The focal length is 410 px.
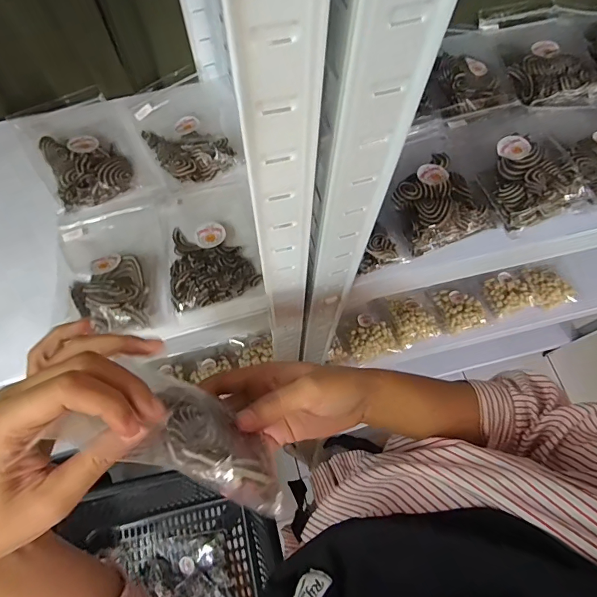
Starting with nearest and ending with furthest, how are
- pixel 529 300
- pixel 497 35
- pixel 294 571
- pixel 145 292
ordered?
pixel 294 571
pixel 145 292
pixel 497 35
pixel 529 300

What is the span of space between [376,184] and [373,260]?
14.3cm

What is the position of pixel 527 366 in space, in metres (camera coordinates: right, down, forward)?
(0.789, 0.236, 1.406)

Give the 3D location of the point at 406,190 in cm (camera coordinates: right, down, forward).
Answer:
(10.4, -10.4, 39.3)

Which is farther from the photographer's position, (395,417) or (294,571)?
(395,417)

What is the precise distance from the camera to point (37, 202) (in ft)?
1.344

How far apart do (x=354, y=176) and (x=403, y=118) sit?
4.1 centimetres

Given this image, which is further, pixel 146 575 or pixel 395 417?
pixel 146 575

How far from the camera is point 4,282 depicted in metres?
0.389

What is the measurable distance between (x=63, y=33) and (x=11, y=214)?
0.182m

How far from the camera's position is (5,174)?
0.420m

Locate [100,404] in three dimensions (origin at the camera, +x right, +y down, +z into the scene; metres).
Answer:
(-0.086, 0.046, 0.177)

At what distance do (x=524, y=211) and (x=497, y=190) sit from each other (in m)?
0.032

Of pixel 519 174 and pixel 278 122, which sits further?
pixel 519 174

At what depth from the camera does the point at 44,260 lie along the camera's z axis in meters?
0.394

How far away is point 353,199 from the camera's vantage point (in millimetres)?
245

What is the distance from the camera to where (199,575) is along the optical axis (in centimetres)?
72.8

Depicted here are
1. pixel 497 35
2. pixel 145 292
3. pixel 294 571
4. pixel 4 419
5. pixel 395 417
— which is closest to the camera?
pixel 4 419

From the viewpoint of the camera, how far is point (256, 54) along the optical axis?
143mm

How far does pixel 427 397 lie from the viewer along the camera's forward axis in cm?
32.1

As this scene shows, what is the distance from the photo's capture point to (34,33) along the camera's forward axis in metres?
0.386

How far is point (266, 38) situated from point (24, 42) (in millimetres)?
390

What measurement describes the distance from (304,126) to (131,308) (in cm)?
23.8
